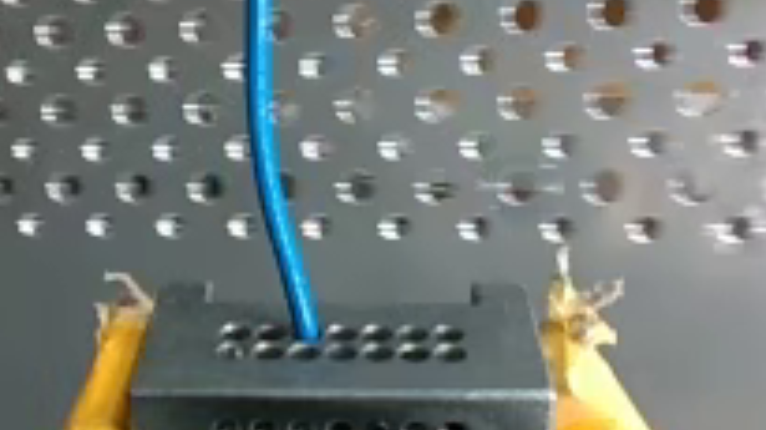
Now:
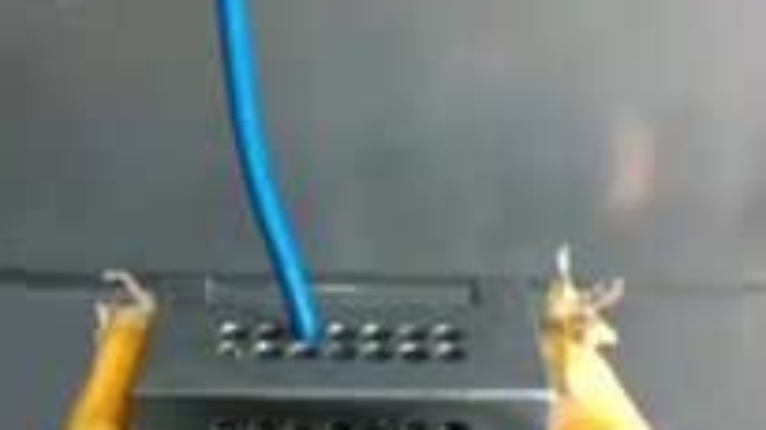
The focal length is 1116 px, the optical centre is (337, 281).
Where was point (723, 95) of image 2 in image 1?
[662, 350]
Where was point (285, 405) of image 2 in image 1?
moved
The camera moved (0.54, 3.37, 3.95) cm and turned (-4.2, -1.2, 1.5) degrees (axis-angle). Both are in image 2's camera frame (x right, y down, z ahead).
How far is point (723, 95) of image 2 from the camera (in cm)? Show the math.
In image 1: (662, 350)
Lens distortion: small
Corrected for the turn = (662, 350) rotated by (4.2, 1.2, -1.5) degrees = (688, 259)
Disparity in y = 259 - 95 = 164 px
Pixels from centre = 259 - 281 = -22 px
Depth = (focal length · move down - pixels from centre · move ahead) / disparity = (1116 · 3.37 - (-22) · 3.95) / 164 = (3760.92 - (-86.9)) / 164 = 3847.82 / 164 = 23.5 cm
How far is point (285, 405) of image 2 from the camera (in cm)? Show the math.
In image 1: it moved, so can't triangulate
Depth by eye ≈ 11.1 cm
